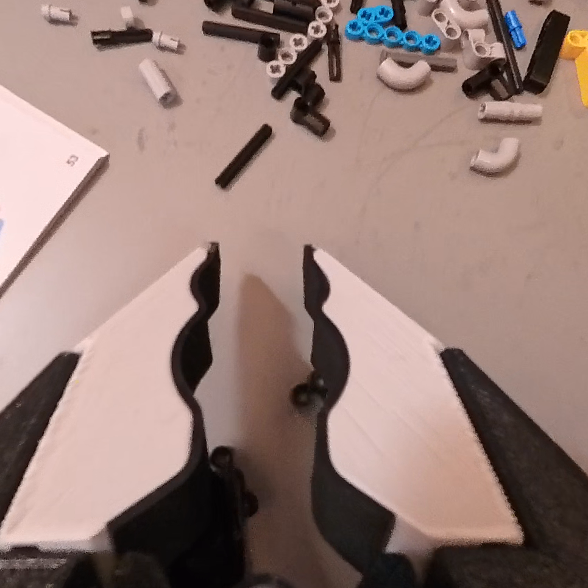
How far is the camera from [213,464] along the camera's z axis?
0.519 feet

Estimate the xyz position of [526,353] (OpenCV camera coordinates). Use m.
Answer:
(0.085, 0.022, 0.185)

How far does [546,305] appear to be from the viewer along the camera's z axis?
0.190 metres

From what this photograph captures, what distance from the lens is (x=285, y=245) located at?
0.181m

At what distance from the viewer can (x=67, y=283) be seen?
6.56 inches

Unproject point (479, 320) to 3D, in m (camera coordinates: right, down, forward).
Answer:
(0.068, 0.010, 0.185)

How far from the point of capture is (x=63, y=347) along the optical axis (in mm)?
162

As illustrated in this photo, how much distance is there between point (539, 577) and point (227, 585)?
120 millimetres

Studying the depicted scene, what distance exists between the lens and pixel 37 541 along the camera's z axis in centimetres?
6.0

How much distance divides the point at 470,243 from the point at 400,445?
134 mm

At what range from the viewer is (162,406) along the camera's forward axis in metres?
0.080

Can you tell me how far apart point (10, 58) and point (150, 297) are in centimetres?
13.9

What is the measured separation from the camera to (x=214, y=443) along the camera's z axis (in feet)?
0.530

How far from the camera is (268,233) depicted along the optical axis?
0.595 ft

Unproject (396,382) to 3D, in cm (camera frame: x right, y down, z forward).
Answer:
(1.8, 1.6, 8.8)
